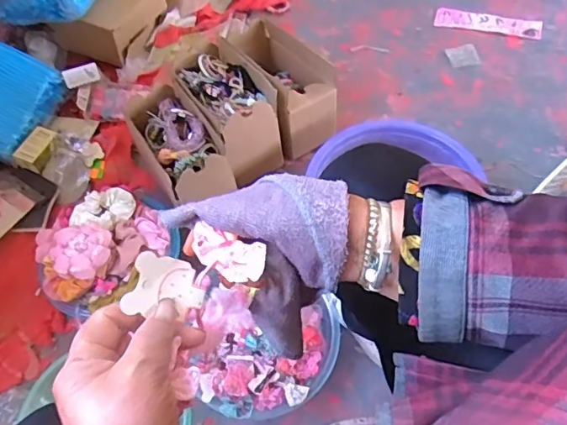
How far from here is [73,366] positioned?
279mm

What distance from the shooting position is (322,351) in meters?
0.735

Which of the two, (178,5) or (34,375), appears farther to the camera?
(178,5)

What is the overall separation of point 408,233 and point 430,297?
43mm

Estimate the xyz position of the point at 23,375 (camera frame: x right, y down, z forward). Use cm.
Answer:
(-41.1, 25.9, 81.2)

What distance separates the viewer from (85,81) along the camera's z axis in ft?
3.548

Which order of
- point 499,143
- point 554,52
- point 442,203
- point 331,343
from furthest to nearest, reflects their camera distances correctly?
point 554,52 → point 499,143 → point 331,343 → point 442,203

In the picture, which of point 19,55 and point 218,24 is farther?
point 218,24

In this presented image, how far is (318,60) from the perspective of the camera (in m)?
0.901

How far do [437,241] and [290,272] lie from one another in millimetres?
106

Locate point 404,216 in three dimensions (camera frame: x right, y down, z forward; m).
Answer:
(0.079, 0.002, 0.334)

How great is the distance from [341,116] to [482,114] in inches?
11.50

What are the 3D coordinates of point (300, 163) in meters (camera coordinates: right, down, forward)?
(0.034, -0.098, 1.019)

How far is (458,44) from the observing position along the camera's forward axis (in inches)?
46.43

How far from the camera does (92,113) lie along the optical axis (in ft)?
3.536

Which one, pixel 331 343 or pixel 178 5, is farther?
pixel 178 5

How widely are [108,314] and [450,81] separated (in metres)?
0.991

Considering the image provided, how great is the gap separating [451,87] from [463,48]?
129 millimetres

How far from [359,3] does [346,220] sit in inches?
42.76

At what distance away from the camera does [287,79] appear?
1019 mm

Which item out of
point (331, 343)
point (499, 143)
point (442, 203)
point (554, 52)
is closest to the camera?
point (442, 203)

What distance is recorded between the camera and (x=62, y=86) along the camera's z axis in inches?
42.44

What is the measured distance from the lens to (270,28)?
99.1 centimetres
